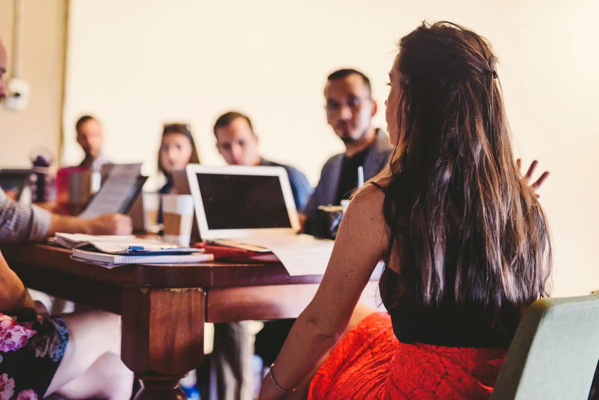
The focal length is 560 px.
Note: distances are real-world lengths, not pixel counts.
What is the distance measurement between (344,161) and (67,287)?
51.2 inches

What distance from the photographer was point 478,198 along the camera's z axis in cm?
89

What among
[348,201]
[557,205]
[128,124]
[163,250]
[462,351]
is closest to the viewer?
[462,351]

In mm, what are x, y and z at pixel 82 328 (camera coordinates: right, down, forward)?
(-477, 282, 1232)

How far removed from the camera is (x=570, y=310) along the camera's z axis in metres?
0.73

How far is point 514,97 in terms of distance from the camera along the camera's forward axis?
11.2ft

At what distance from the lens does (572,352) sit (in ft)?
2.59

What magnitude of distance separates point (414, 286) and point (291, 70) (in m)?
3.45

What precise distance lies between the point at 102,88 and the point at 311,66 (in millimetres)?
1498

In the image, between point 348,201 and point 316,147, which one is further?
point 316,147

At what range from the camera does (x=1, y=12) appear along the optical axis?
144 inches

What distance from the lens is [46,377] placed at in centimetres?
109

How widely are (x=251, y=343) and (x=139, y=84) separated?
2402 mm

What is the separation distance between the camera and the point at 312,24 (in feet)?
13.6

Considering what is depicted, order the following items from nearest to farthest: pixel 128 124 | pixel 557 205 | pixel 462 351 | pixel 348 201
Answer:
1. pixel 462 351
2. pixel 348 201
3. pixel 557 205
4. pixel 128 124

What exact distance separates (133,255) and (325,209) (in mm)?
595

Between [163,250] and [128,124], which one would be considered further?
[128,124]

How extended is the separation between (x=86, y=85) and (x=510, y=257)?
11.6ft

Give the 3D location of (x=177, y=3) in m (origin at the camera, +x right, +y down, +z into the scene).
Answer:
(-0.86, -1.38, 3.95)

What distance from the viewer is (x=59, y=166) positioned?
12.6 feet

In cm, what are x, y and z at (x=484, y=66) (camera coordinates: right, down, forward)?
(32, -23, 96)

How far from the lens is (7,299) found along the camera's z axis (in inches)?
44.1
